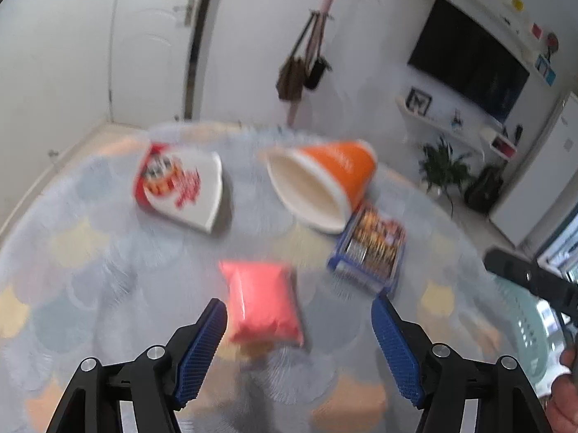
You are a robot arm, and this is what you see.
[request] Which sideways nudge to the blue-edged snack packet seen at 368,248 is the risky one with the pink packet seen at 264,302 nearby, left or right from the camera's view?
(A) left
(B) right
[reply] A
[request] If the picture were reflected across its vertical centre line, is the pink packet seen at 264,302 then to the left or right of the blue-edged snack packet seen at 368,248?
(A) left
(B) right
[reply] B
